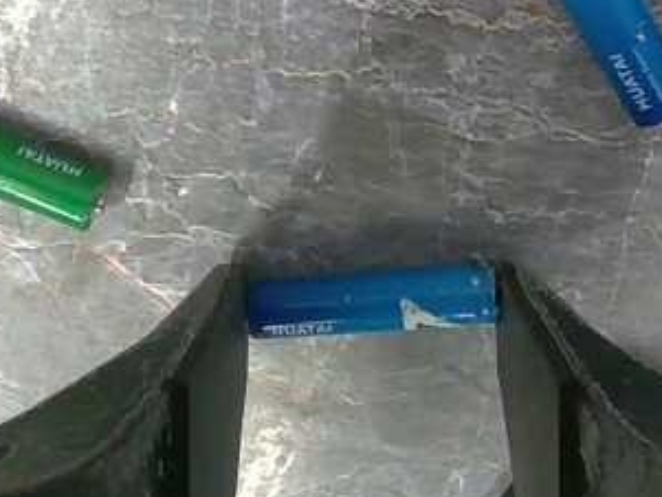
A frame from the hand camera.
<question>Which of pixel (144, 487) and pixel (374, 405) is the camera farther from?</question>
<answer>pixel (374, 405)</answer>
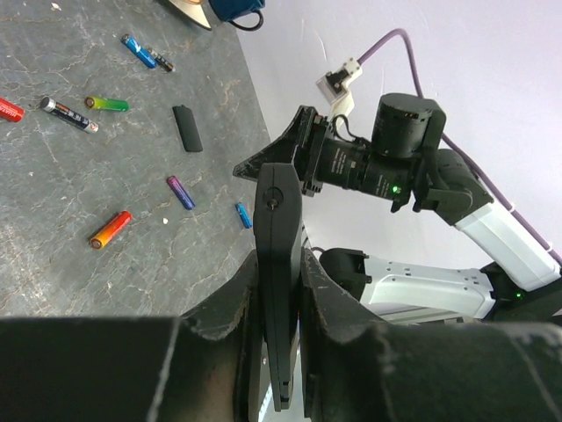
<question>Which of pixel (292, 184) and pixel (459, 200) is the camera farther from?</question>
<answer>pixel (459, 200)</answer>
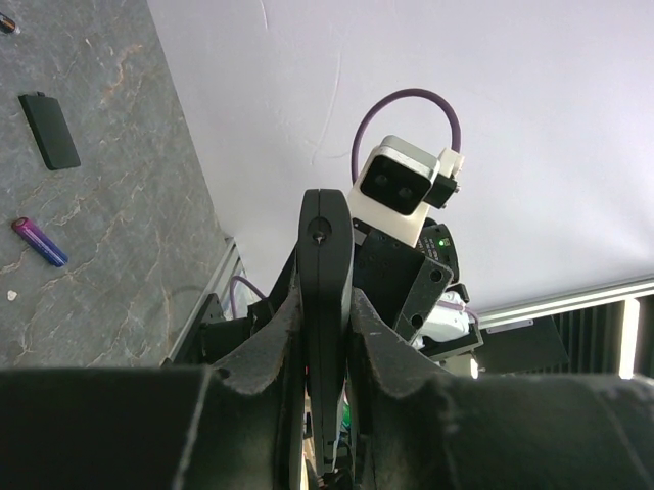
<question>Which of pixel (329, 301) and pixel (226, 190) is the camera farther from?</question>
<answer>pixel (226, 190)</answer>
